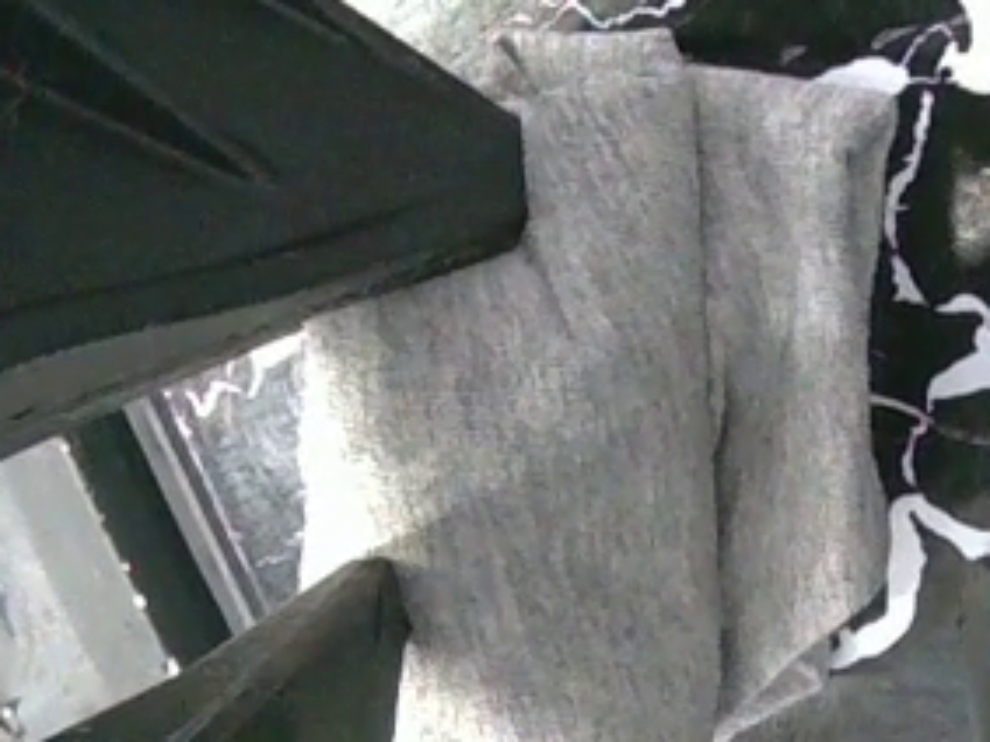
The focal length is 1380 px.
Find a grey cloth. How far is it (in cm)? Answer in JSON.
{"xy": [592, 435], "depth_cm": 14.3}
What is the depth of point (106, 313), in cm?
10.2
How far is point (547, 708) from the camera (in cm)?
14.6
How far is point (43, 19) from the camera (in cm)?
10.6
